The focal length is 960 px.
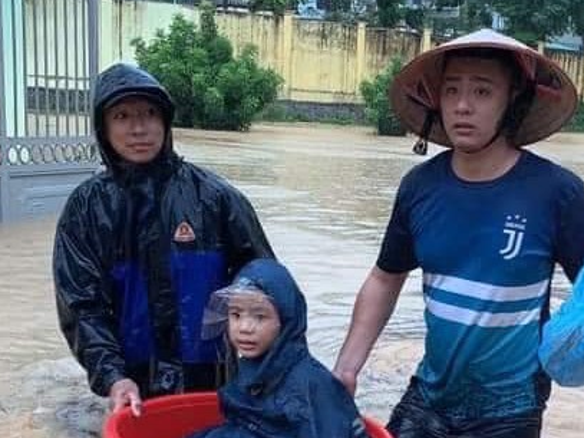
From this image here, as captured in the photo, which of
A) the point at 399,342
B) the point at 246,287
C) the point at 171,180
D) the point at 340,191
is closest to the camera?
the point at 246,287

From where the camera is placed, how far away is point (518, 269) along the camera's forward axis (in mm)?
3329

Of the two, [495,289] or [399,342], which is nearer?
[495,289]

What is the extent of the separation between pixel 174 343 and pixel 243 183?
991 centimetres

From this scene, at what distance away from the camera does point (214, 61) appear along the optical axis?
81.9ft

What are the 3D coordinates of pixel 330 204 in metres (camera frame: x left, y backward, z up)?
(-0.49, -12.10, 0.18)

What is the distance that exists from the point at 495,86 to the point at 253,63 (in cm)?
2212

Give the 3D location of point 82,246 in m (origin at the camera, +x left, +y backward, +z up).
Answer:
(0.80, -3.71, -0.10)

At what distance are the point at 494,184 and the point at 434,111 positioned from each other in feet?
1.36

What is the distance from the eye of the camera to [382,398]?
493 cm

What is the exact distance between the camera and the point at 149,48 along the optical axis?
25.1m

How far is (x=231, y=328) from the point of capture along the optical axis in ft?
10.4

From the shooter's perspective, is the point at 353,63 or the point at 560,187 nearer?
the point at 560,187

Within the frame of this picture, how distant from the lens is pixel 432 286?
11.4 ft

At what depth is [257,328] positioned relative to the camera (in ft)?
10.3

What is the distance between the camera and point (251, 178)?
14281 mm

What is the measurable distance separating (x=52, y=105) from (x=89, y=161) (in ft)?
2.34

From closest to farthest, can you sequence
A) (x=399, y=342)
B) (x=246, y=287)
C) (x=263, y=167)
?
(x=246, y=287) → (x=399, y=342) → (x=263, y=167)

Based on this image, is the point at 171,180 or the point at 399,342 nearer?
the point at 171,180

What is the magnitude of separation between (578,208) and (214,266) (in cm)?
139

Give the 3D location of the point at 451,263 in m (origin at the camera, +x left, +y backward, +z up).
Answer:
(-0.57, -3.42, -0.16)

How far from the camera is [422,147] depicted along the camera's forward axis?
3.73 metres

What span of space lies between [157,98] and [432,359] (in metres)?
1.41
